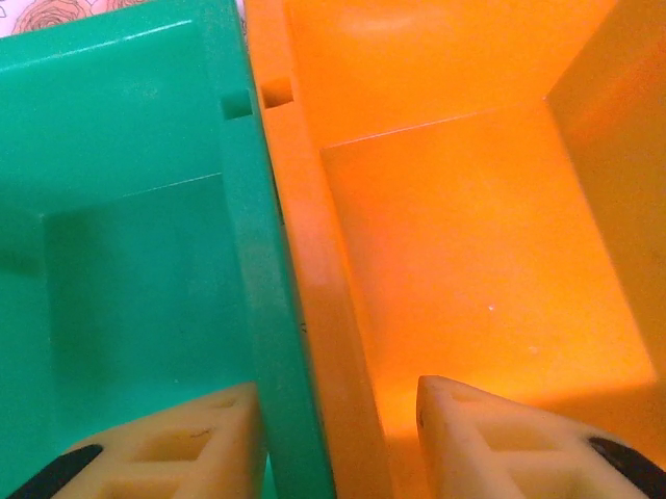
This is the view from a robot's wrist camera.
- Judging from the image, how far is the point at (273, 332) from the point at (51, 135) in cm?
- In the real scene, the point at (273, 332) and the point at (51, 135) are separated by 10.0 centimetres, point to point.
- What is the distance between the camera and the point at (273, 332) in cm?
- The distance from the camera to the point at (273, 332) is 7.6 centimetres.
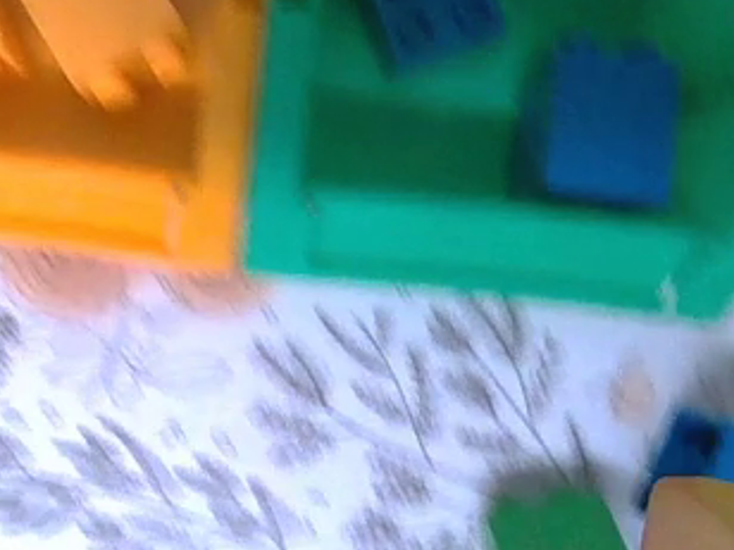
- Judging from the image, how far is the point at (22, 20) from the point at (551, 225) in cm?
- In the real scene, the point at (22, 20) and the point at (551, 225) are separated by 15.0 centimetres, point to point.
- What is the distance between the camera and the point at (551, 225) in cm?
- The distance from the camera to the point at (551, 225) is 22.3 centimetres.
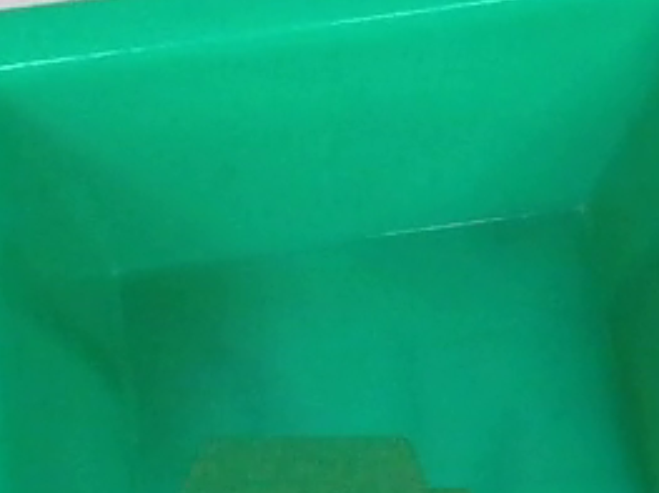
- Judging from the image, how far is the point at (419, 238) from the point at (357, 173) in cm?
- In the real scene, the point at (419, 238) and the point at (357, 173) are separated by 3.3 centimetres, point to point.
- What is the distance between the camera and the point at (294, 414) in cm?
- The distance from the camera to the point at (294, 414) is 19.2 centimetres.
